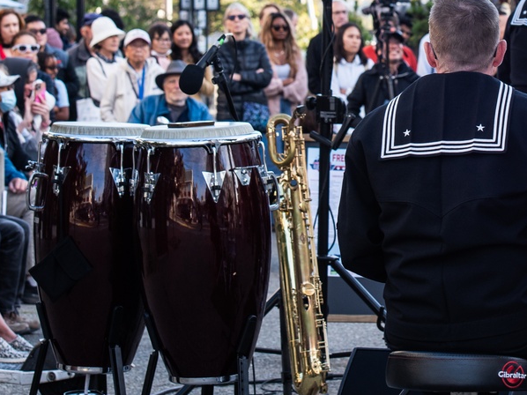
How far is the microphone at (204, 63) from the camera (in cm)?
596.5
